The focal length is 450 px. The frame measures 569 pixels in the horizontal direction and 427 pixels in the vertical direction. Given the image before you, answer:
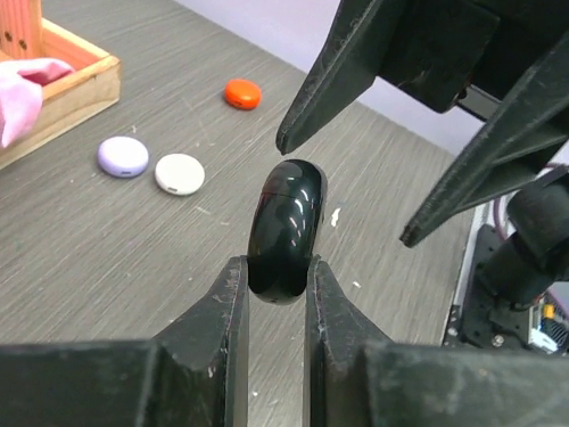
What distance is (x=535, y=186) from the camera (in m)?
0.420

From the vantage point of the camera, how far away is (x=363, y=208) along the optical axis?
53.0 cm

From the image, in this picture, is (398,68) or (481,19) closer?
(481,19)

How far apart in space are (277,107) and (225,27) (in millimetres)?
259

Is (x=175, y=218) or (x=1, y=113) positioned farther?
(x=175, y=218)

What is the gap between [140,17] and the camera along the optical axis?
689 mm

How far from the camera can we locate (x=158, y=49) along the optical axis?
63.8 centimetres

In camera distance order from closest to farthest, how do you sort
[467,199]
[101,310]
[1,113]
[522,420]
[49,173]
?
[522,420] → [467,199] → [1,113] → [101,310] → [49,173]

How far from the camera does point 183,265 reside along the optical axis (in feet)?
1.294

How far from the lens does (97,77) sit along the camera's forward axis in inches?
18.31

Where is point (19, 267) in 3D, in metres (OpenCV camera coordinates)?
(-0.207, 0.042, 0.344)

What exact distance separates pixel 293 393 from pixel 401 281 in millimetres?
180

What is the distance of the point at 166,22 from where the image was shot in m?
0.704

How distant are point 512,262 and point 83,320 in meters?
0.403

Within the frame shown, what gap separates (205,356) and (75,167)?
0.415 metres

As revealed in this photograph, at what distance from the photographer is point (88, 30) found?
615 millimetres

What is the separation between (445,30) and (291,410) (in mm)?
276

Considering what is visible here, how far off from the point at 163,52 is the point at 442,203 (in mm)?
582

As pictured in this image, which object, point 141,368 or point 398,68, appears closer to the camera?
point 141,368

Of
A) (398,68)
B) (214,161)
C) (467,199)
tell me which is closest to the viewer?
(467,199)

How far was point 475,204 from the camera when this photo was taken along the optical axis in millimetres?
174

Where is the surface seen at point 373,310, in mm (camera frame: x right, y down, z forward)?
(85, 93, 427)

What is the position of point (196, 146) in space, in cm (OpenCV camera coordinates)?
(-10.1, -7.7, 51.4)
